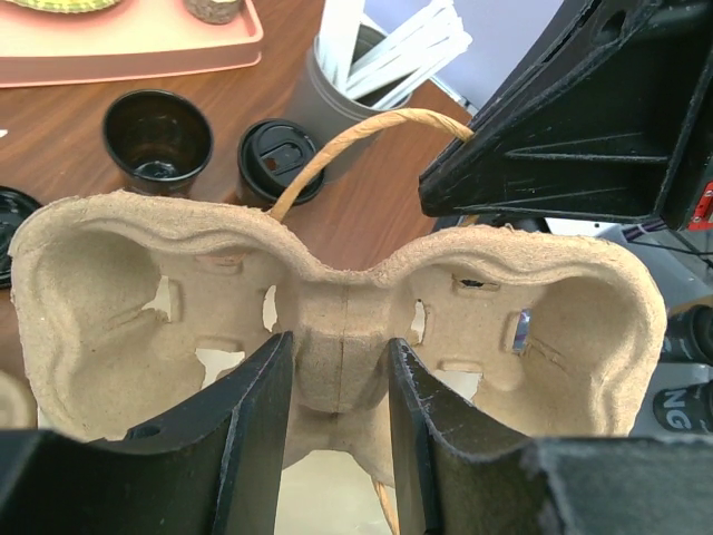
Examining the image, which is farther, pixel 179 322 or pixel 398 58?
pixel 398 58

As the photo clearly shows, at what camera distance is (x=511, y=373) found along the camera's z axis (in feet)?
0.573

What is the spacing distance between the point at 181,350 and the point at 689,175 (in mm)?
188

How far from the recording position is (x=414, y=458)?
0.072 meters

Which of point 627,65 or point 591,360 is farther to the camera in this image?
point 591,360

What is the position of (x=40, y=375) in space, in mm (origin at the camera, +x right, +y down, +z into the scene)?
(-105, 34, 140)

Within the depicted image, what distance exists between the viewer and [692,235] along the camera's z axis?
0.871 meters

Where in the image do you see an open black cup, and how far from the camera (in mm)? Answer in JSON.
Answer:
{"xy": [155, 139], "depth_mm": 438}

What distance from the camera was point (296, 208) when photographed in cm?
52.2

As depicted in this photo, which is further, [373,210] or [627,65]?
[373,210]

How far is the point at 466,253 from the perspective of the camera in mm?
134

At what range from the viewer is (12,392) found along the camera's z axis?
307 mm

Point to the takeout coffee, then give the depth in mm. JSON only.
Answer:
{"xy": [281, 162], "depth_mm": 411}

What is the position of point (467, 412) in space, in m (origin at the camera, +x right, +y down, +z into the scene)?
(0.019, 0.027, 0.081)

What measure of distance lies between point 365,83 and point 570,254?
389 millimetres

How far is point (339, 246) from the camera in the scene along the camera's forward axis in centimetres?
53.3

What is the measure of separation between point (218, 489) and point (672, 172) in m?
0.154

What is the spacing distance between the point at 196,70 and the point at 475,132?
471 mm

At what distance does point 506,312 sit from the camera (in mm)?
165
